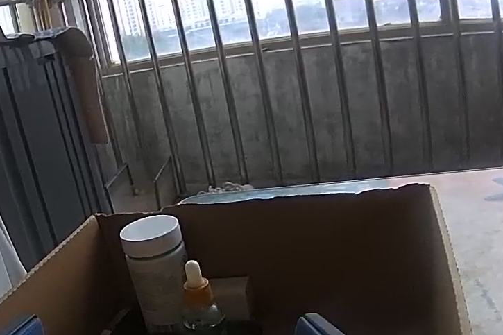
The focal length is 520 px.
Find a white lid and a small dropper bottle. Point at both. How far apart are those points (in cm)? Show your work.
White lid: at (153, 234), depth ≈ 45.2 cm
Small dropper bottle: at (203, 322), depth ≈ 41.9 cm
Difference across the image ≈ 8.1 cm
Depth difference = 45.2 − 41.9 = 3.3 cm
Distance = √(difference across the image² + depth difference²) = √(8.1² + 3.3²) = 8.7 cm
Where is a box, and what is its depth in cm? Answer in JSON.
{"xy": [369, 259], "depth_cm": 43.9}
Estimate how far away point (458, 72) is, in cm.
153.0
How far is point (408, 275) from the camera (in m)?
0.418
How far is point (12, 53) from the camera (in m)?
1.288
